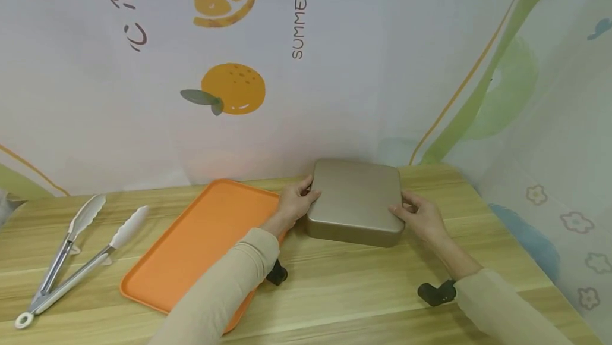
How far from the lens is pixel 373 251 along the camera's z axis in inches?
20.67

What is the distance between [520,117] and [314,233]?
464 millimetres

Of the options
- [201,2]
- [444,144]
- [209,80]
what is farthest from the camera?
[444,144]

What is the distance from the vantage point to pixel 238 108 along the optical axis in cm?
46.8

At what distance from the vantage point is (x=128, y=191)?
24.60 inches

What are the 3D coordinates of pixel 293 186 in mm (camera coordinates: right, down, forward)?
(-23, 30, 514)

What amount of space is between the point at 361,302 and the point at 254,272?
208mm

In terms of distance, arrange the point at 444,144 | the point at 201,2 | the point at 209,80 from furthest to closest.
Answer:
1. the point at 444,144
2. the point at 209,80
3. the point at 201,2

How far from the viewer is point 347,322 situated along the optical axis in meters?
0.436

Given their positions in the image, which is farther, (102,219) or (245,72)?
(102,219)

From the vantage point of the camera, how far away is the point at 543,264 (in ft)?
1.690

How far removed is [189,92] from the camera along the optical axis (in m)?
0.421

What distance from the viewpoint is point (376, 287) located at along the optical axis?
0.476m

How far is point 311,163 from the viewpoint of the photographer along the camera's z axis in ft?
2.058

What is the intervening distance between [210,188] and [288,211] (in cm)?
24.9

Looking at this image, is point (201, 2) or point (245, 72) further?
point (245, 72)

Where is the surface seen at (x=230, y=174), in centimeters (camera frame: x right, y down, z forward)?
(-16.7, 0.5, 62.5)

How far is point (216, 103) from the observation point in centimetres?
44.8

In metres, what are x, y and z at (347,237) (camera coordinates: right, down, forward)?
(0.081, 0.141, 0.547)

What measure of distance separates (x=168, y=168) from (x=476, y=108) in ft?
2.129

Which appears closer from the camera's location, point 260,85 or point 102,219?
point 260,85

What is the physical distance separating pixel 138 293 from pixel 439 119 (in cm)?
65.1

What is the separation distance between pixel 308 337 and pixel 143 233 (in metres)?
0.364
